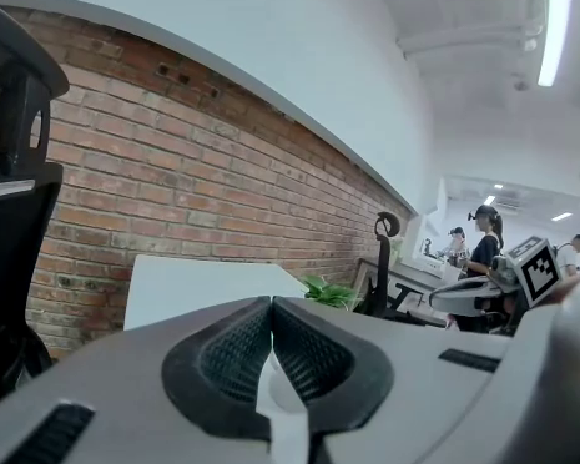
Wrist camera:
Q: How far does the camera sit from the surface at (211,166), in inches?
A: The surface at (211,166) sits about 24.8 in away.
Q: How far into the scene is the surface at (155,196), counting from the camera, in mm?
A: 530 mm or so.
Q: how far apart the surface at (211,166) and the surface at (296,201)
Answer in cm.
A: About 48.3 cm.
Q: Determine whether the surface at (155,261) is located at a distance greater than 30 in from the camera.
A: no
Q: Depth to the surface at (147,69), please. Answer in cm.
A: Roughly 36.5 cm from the viewpoint.
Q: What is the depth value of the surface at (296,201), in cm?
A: 97.9 cm from the camera.
